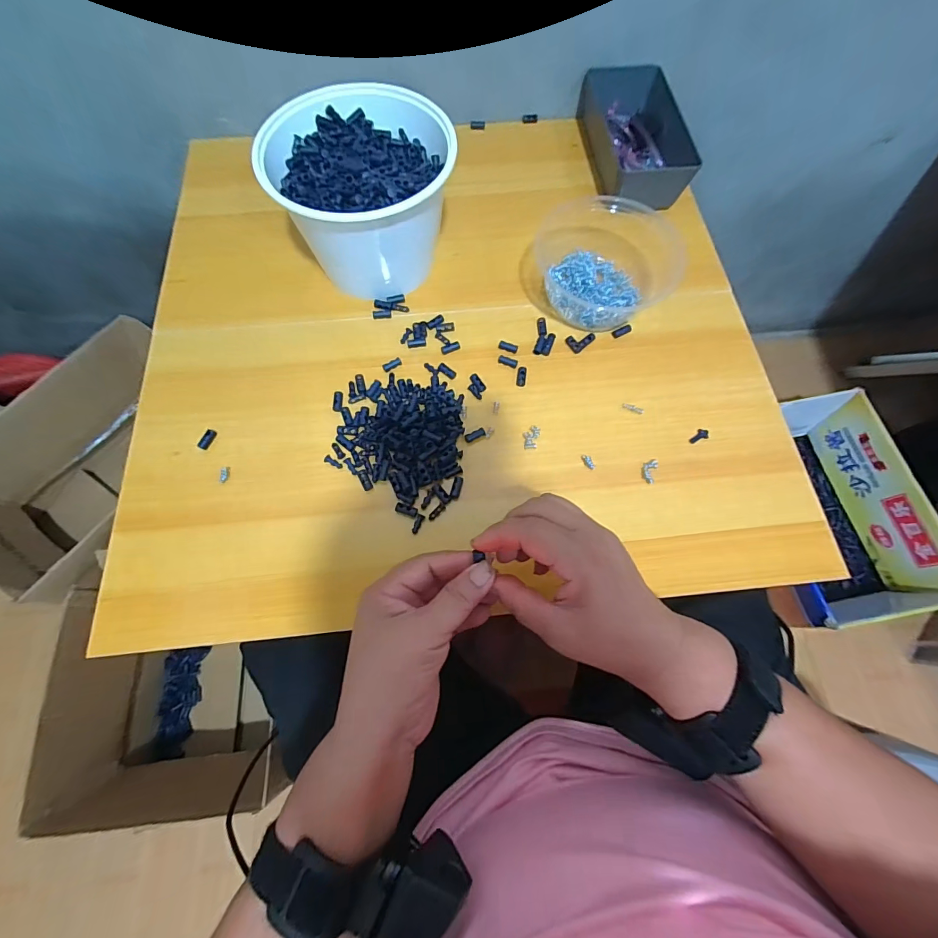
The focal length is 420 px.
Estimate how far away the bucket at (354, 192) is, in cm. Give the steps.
Endpoints: (356, 83), (358, 299)
True span ≈ 20.8 cm
Span in the image = sqrt((358 - 356)^2 + (299 - 83)^2) = 216 px
Depth = focal length * true span / span in the image = 420 * 20.8 / 216 = 40.4 cm
